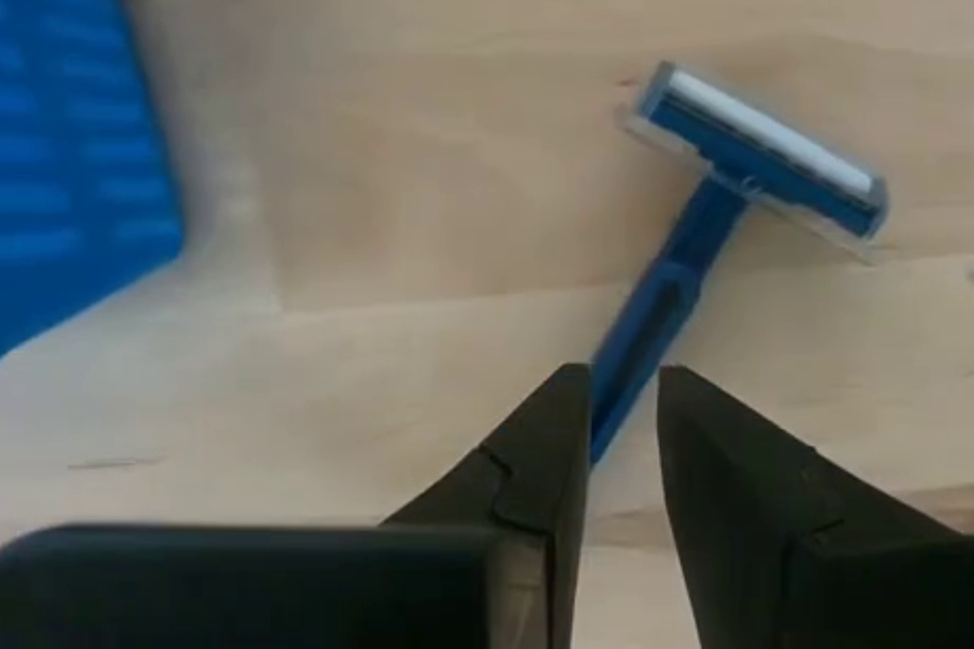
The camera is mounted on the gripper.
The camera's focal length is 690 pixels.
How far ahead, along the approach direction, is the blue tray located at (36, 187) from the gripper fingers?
Looks like 0.6 cm.
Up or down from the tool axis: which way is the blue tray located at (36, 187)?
You'd move up.
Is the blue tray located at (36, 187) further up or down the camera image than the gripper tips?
The blue tray located at (36, 187) is further up in the camera image.
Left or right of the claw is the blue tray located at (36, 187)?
Left, that's it.
